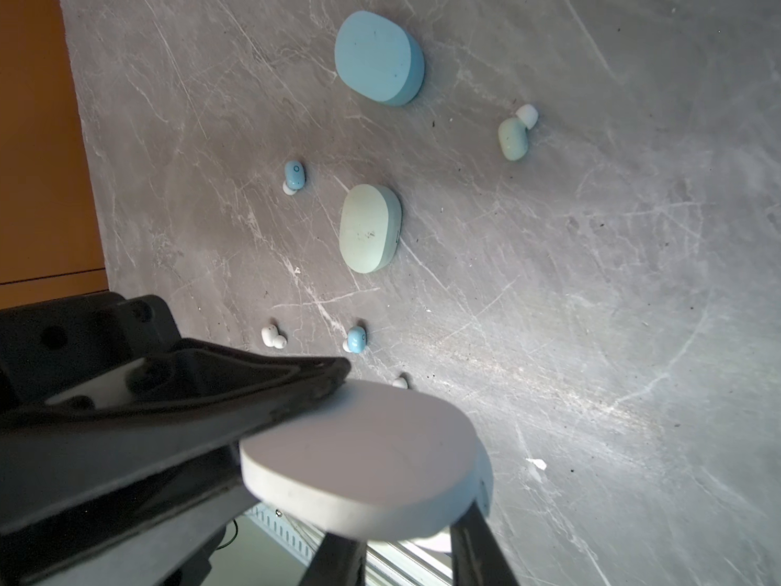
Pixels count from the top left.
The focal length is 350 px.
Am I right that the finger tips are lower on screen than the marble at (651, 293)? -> yes
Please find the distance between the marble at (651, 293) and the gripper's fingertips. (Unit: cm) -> 17.6
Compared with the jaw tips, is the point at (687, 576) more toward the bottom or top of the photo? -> bottom
